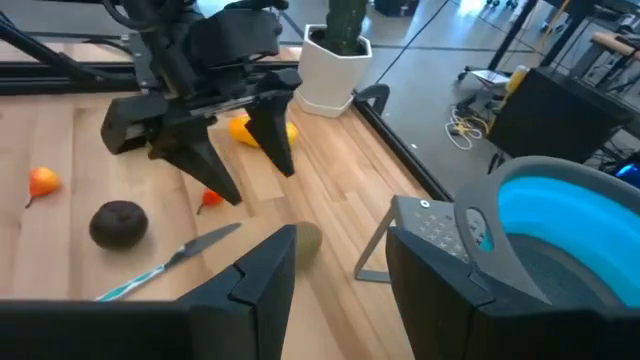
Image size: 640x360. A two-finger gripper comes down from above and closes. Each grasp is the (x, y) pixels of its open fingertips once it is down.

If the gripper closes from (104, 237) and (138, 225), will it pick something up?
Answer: No

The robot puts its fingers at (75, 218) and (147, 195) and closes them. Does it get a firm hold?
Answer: No

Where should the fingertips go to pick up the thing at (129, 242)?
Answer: [[81, 244], [157, 220]]

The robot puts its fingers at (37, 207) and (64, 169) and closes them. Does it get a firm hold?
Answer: Yes

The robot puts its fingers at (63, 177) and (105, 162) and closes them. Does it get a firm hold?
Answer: No

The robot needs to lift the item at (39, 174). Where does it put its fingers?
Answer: [[19, 195], [69, 179]]

